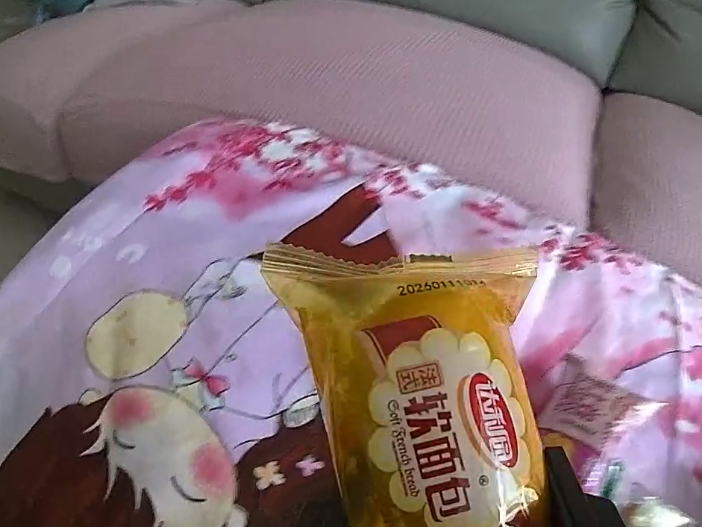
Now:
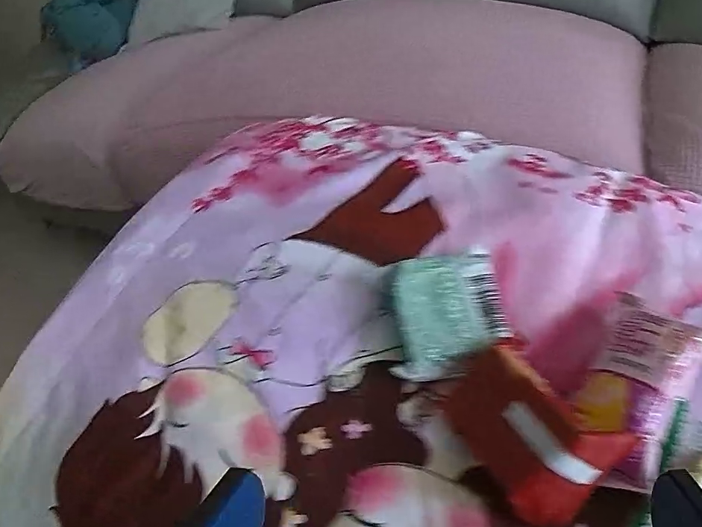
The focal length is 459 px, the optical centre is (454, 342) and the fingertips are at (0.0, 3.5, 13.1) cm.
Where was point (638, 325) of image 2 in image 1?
[587, 390]
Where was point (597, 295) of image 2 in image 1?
[543, 351]
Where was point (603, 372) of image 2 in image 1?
[551, 431]
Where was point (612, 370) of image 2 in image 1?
[559, 431]
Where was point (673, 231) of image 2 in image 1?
[617, 294]
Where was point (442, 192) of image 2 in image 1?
[400, 229]
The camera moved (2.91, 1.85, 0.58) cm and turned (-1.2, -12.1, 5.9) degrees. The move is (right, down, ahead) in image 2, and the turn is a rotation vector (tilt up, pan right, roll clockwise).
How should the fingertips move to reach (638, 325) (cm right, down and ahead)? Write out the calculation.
In image 1: (587, 390)
Lens distortion: too large to triangulate
Estimated depth ≈ 21.2 cm
Right of the camera ≈ 9.0 cm
Down from the camera ≈ -0.8 cm
Offset = (right, down, depth) − fingertips = (9.0, -0.8, 21.2) − (0.0, 3.5, 13.1) = (9.0, -4.3, 8.1) cm
Would the fingertips close on that exact spot? no
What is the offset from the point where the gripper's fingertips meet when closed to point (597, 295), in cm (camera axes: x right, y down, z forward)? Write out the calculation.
In image 1: (543, 351)
Lens distortion: too large to triangulate
Estimated depth ≈ 25.9 cm
Right of the camera ≈ 8.4 cm
Down from the camera ≈ -2.7 cm
Offset = (right, down, depth) − fingertips = (8.4, -2.7, 25.9) − (0.0, 3.5, 13.1) = (8.4, -6.2, 12.8) cm
Would the fingertips close on that exact spot? no
